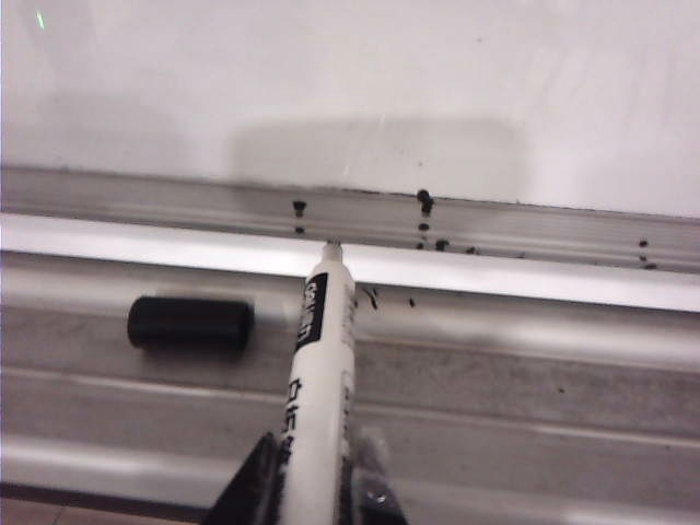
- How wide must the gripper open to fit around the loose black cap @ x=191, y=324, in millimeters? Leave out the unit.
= 17
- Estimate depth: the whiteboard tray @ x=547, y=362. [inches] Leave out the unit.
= 5.7
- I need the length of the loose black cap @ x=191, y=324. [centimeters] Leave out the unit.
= 3.5
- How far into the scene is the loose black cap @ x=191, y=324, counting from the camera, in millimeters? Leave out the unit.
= 143
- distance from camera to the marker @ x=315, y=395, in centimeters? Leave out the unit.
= 10.4
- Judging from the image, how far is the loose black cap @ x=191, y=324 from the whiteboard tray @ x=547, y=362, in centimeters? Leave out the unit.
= 10.3
